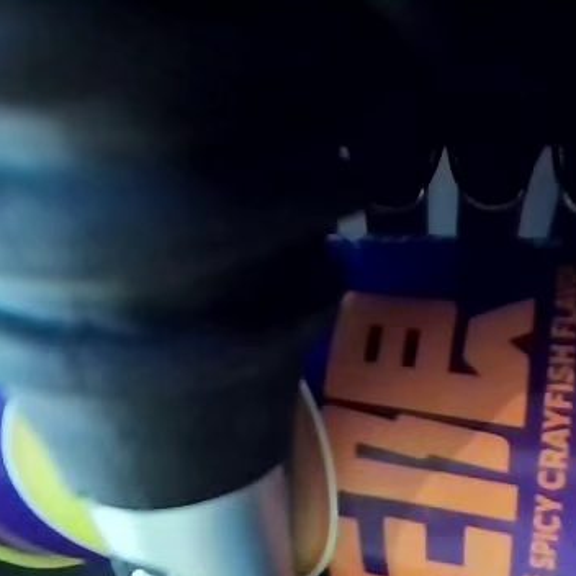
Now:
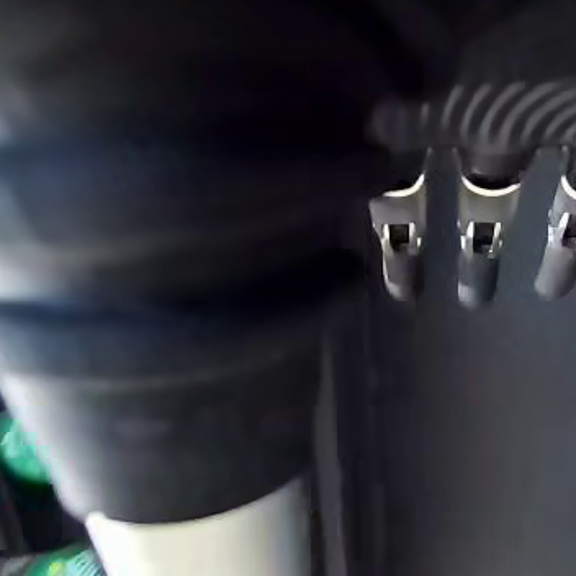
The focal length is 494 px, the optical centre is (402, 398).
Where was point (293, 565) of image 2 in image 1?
on the gripper
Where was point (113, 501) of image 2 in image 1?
on the gripper
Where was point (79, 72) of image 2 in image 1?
on the gripper
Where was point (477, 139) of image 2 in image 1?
on the gripper
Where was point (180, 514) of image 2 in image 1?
on the gripper
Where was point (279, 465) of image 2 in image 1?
on the gripper
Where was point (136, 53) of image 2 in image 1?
on the gripper
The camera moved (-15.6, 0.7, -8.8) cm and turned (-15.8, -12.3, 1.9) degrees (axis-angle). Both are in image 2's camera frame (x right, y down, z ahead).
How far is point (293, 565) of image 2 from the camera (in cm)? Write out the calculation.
In image 1: it moves with the camera, so can't triangulate
Depth by eye ≈ 7.9 cm
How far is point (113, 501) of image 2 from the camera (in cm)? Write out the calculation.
In image 1: it moves with the camera, so can't triangulate
Depth by eye ≈ 6.2 cm
